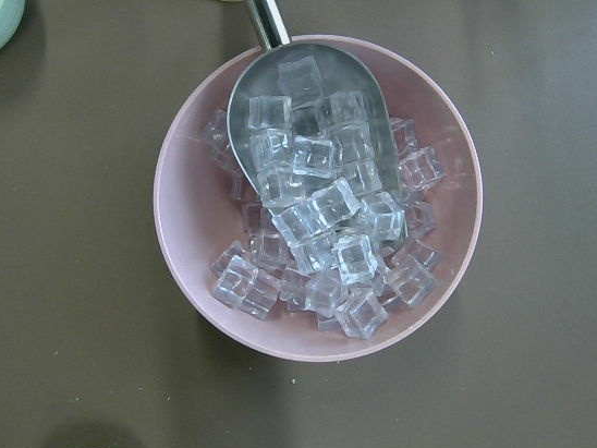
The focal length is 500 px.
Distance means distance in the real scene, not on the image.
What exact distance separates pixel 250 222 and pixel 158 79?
0.15 meters

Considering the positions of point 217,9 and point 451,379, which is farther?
point 217,9

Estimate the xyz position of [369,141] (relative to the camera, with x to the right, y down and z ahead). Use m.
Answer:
(0.045, -0.052, 0.316)

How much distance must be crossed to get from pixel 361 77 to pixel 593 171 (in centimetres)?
21.8

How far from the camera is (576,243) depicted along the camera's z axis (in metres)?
0.39

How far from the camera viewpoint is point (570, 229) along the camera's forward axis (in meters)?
0.39

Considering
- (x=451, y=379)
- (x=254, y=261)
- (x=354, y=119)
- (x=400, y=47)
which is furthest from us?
(x=400, y=47)

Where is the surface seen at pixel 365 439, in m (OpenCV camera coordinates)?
(0.051, 0.165, 0.384)

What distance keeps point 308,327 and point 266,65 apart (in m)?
0.17

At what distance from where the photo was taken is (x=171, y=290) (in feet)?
1.32

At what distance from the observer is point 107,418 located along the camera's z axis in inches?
15.65

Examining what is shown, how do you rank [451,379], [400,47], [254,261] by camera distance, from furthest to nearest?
[400,47]
[451,379]
[254,261]

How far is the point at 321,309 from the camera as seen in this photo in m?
0.32

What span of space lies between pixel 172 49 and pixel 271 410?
303 mm

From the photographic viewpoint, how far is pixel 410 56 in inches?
16.09

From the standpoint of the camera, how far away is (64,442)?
15.66 inches

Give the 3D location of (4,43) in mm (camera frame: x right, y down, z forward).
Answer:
(-234, -144, 407)

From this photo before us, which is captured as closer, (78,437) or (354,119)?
(354,119)

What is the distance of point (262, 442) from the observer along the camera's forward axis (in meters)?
0.39

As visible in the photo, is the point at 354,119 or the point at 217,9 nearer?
the point at 354,119

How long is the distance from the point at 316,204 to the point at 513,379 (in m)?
0.21

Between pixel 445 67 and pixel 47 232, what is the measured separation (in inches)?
13.76

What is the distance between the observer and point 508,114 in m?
0.40
